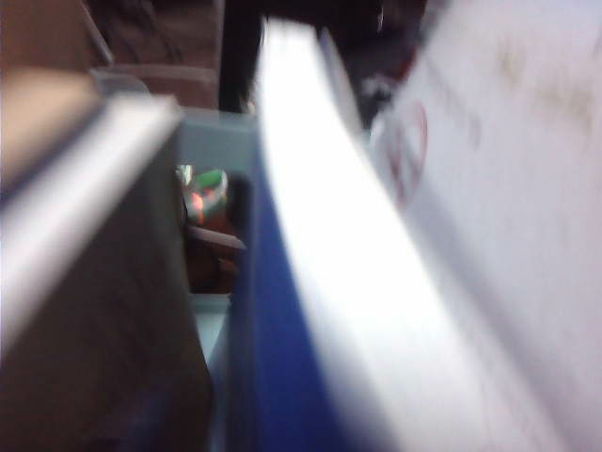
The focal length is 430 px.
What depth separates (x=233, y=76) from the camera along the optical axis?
39.0 centimetres

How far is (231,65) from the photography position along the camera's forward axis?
0.383 m

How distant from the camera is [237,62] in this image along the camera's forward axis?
38.4 centimetres
